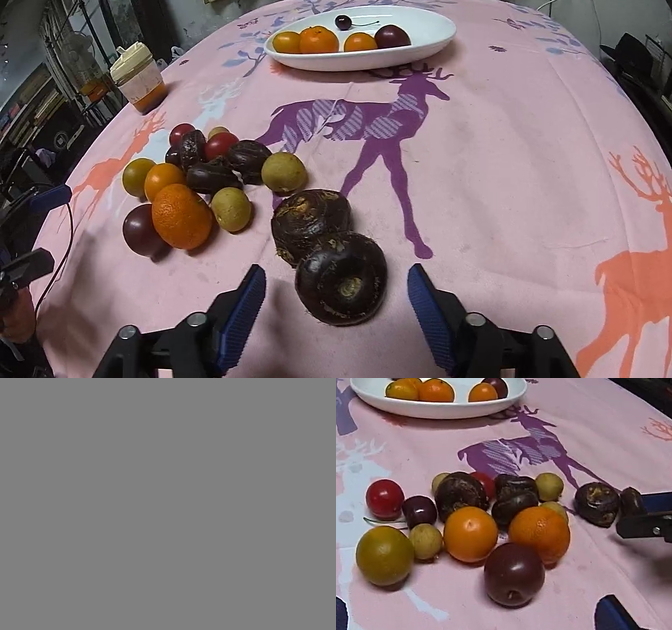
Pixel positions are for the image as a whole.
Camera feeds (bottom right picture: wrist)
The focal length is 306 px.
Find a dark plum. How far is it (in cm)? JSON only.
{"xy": [514, 574], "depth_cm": 17.2}
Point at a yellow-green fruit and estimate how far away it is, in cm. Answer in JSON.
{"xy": [384, 554], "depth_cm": 17.4}
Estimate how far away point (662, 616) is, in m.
0.185
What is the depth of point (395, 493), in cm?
22.7
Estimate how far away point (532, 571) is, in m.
0.175
